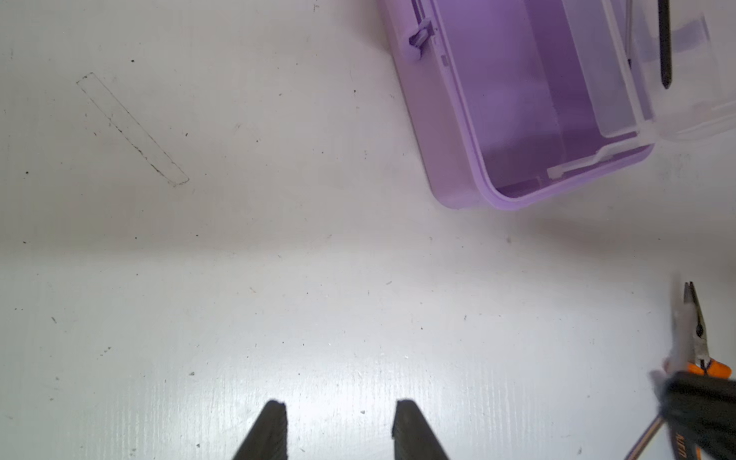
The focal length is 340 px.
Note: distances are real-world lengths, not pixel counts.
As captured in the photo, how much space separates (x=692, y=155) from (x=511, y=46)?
231mm

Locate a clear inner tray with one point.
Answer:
[591,60]

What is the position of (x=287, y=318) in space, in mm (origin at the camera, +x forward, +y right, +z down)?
(238, -59, 60)

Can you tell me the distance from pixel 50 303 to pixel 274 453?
0.214 m

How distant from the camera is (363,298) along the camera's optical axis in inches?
10.11

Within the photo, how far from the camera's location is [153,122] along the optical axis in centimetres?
21.8

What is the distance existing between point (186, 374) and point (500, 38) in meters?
0.356

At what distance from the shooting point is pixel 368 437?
251 mm

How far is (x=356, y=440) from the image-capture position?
248 millimetres

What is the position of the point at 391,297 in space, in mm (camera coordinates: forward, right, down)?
(264, 17, 50)

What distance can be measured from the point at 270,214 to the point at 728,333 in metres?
0.471

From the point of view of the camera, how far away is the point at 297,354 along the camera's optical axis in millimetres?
239

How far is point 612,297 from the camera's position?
12.99 inches

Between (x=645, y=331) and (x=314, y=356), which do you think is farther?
(x=645, y=331)

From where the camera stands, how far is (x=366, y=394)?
253 millimetres

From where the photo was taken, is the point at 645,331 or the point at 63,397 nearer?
the point at 63,397

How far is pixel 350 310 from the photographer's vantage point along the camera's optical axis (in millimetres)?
253

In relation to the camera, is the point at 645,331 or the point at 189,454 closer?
the point at 189,454
